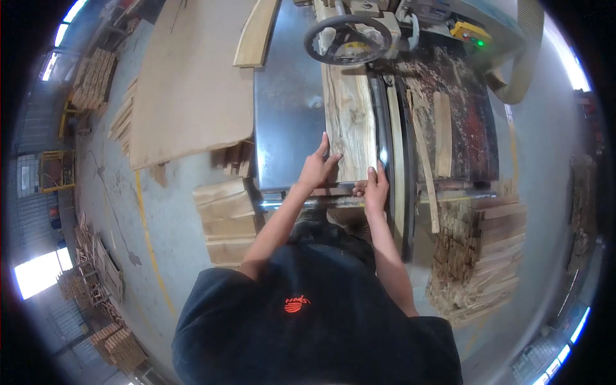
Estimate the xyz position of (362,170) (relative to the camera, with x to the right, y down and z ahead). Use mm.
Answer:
(159, -73, 543)

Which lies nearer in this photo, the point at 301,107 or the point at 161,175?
the point at 301,107

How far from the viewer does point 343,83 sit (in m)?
0.501

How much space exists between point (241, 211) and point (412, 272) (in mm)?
1357

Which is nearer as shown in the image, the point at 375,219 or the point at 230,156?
the point at 375,219

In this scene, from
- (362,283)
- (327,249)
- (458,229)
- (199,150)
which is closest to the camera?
(362,283)

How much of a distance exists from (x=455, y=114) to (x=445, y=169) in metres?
0.204

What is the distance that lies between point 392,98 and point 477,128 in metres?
0.364

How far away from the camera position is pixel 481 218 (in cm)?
68.3

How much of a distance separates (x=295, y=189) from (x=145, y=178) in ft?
6.492

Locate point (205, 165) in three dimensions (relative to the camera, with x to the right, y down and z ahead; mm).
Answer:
(-880, -272, 1530)

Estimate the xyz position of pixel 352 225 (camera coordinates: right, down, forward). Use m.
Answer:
(0.330, 0.211, 1.382)

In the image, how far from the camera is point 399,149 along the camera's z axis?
0.478 m

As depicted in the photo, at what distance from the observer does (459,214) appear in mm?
898

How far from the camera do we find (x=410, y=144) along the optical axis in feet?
1.592

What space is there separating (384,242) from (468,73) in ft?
2.286

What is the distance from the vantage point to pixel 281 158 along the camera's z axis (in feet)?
1.951

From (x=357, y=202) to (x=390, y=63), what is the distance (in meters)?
0.465

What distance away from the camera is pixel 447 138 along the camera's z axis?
0.474 meters

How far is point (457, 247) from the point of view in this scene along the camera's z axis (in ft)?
2.928

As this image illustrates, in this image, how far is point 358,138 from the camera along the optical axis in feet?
1.727

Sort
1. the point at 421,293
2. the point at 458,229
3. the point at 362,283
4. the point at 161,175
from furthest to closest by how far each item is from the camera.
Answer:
the point at 161,175 > the point at 421,293 > the point at 458,229 > the point at 362,283

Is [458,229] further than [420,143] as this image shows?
Yes
